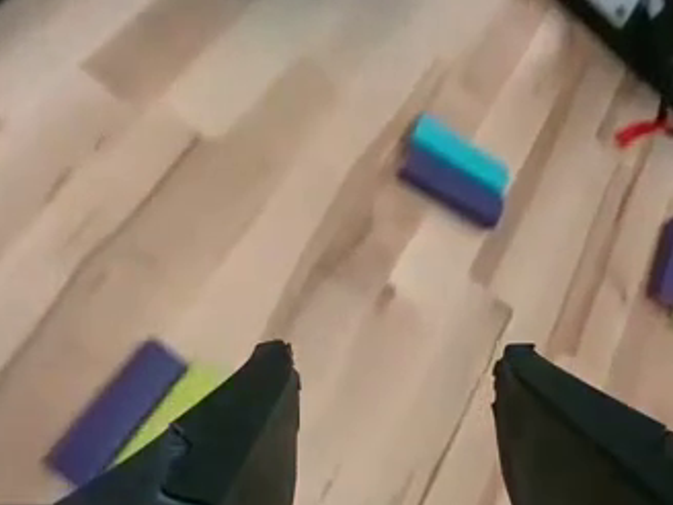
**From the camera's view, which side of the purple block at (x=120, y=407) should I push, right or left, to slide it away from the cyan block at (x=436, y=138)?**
Right

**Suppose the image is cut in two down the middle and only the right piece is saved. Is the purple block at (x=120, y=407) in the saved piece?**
No

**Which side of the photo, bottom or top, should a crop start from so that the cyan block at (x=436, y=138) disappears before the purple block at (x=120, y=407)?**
Top

